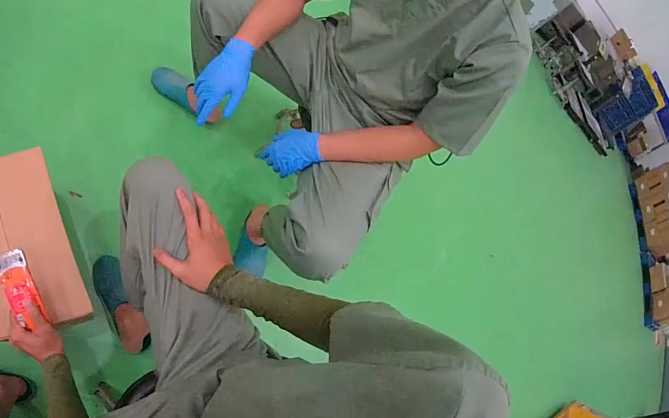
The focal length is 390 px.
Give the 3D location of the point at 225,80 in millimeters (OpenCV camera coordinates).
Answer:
(-216, -259, 727)

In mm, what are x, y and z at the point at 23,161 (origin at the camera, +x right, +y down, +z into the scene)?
(-593, -78, 566)

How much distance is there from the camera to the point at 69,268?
0.589 m

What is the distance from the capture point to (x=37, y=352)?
1.500 feet

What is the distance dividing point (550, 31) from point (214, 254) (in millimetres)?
4208

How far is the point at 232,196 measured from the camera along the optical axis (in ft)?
3.906

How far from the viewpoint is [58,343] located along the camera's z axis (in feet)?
1.600

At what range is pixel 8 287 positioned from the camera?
0.438 metres

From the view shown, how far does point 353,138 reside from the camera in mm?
822

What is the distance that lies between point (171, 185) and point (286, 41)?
476 mm

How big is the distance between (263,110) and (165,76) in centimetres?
47.1

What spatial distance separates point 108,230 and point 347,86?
0.720 metres

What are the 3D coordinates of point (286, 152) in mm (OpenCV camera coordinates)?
(-108, -127, 865)

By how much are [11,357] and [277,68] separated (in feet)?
3.156

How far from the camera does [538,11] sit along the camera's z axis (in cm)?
263.1

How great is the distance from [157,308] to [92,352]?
1.458 feet

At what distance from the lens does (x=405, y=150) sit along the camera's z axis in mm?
819

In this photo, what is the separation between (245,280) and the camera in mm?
577
